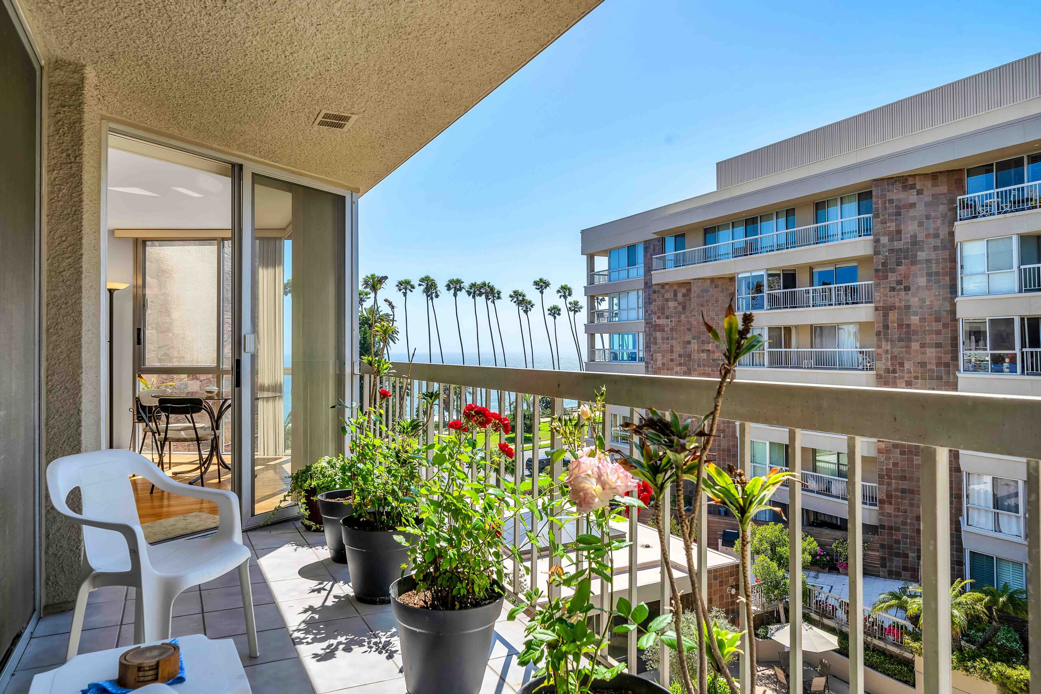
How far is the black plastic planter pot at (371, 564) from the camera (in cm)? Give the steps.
Edges: (357, 520), (357, 599)
Real span ≈ 34.2 cm
Apparent span = 599 - 520 = 79 px
Focal length ≈ 560 px
Depth = focal length × real span / apparent span = 560 × 34.2 / 79 = 242.4 cm
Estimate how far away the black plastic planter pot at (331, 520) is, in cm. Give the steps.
Edges: (335, 489), (339, 563)
Real span ≈ 38.1 cm
Apparent span = √((339 - 335)² + (563 - 489)²) = 74 px
Depth = focal length × real span / apparent span = 560 × 38.1 / 74 = 288.3 cm
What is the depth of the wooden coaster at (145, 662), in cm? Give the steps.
Edges: (118, 670), (179, 660)
Real span ≈ 11.8 cm
Apparent span = √((179 - 118)² + (670 - 660)²) = 62 px
Depth = focal length × real span / apparent span = 560 × 11.8 / 62 = 106.6 cm
